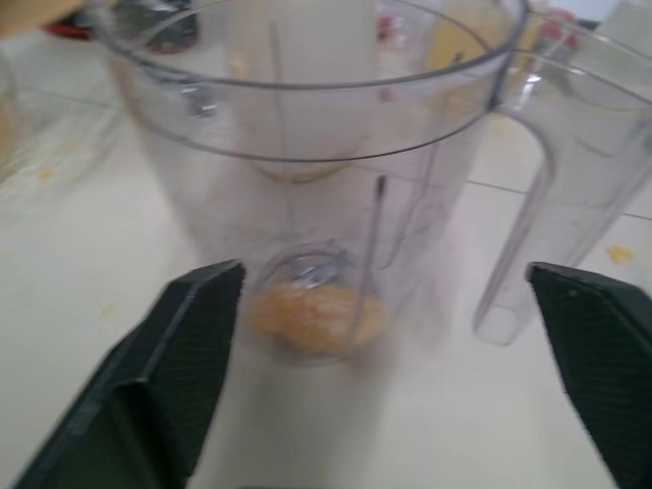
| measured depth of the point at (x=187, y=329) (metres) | 0.07 |
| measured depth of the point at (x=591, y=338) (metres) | 0.08 |
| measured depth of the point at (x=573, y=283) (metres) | 0.08 |
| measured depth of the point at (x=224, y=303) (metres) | 0.08 |
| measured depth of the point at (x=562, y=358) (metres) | 0.09 |
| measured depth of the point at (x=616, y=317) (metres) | 0.07 |
